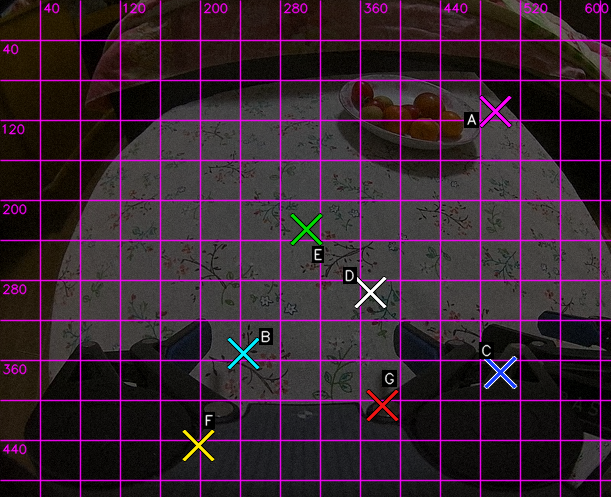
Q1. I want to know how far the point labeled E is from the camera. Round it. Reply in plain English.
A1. Looking through the camera, the point labeled E is about 24 cm away.

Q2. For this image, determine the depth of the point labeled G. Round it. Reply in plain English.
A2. The camera sees the point labeled G at a depth of 6 cm.

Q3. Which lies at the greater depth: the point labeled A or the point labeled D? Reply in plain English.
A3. Depth comparison of the point labeled A and the point labeled D: the farther is the point labeled A.

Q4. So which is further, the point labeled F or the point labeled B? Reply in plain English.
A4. Of the point labeled F and the point labeled B, the camera is farther from the point labeled B.

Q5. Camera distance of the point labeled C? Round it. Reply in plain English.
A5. The point labeled C sits 6 cm from the camera.

